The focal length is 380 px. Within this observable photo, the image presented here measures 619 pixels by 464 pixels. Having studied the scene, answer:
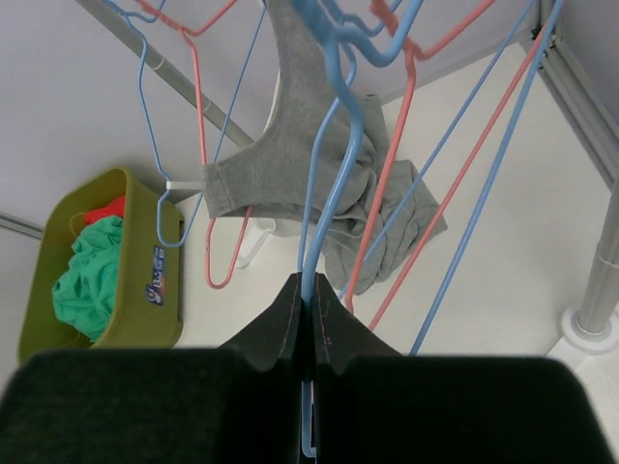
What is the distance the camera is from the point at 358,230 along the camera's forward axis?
0.551 metres

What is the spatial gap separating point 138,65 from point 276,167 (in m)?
0.376

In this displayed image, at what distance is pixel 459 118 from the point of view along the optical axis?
0.606 metres

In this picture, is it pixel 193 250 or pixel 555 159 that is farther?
pixel 193 250

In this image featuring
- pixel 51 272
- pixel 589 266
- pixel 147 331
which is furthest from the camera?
pixel 51 272

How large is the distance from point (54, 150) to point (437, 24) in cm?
75.2

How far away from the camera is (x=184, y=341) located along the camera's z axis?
0.730 meters

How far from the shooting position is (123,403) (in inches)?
1.22

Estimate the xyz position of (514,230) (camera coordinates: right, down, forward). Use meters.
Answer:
(0.281, -0.009, 0.517)

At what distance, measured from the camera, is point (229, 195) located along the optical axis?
0.353m

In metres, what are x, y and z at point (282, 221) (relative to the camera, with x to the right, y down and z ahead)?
(-0.040, -0.022, 0.549)

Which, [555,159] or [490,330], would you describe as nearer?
[490,330]

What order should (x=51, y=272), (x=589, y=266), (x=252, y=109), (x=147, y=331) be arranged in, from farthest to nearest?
1. (x=51, y=272)
2. (x=252, y=109)
3. (x=147, y=331)
4. (x=589, y=266)

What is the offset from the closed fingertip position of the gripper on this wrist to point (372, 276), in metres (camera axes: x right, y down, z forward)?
(0.095, 0.043, 0.420)

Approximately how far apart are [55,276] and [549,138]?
952 mm

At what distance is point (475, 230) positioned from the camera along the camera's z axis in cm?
54.4

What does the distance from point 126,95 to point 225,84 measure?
6.89 inches

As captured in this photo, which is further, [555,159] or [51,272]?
[51,272]

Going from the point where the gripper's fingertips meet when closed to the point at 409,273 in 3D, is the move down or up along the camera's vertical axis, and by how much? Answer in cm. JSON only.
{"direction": "down", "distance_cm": 3.7}

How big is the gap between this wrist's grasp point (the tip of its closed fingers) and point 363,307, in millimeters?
449

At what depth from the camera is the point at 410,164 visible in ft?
2.033

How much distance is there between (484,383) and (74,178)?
97.0 centimetres

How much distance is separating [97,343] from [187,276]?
0.231 m

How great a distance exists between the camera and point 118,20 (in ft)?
1.330

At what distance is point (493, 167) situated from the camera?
19.98 inches

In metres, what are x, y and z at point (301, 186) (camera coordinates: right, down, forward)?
(-0.011, -0.060, 0.447)

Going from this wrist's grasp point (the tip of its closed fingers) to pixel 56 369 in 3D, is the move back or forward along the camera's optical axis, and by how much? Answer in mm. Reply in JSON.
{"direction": "back", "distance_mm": 117}
